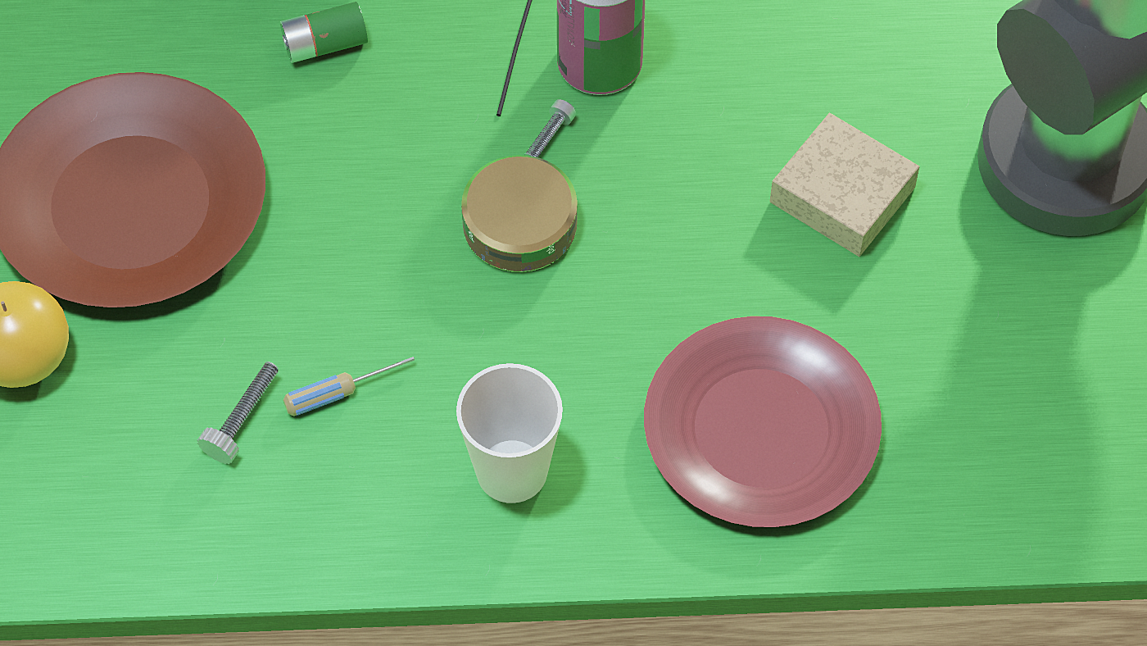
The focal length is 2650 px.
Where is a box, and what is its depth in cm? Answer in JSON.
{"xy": [844, 184], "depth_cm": 195.5}
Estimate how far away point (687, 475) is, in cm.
185.6
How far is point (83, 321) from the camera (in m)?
1.931
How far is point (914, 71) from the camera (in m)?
2.042
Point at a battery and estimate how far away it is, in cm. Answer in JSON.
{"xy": [324, 32], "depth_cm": 202.3}
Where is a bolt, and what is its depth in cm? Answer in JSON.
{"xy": [557, 119], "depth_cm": 200.3}
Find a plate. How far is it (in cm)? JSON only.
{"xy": [762, 421], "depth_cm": 188.7}
